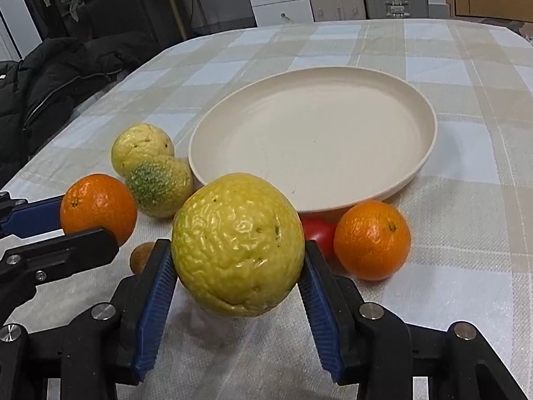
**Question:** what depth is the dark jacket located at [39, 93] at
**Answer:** Maybe 75.8 centimeters.

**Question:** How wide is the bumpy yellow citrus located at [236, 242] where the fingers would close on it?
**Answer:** Maybe 4.6 centimeters.

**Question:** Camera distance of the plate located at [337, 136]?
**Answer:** Depth: 26.5 centimeters.

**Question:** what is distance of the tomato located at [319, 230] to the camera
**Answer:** Close to 17.1 centimeters.

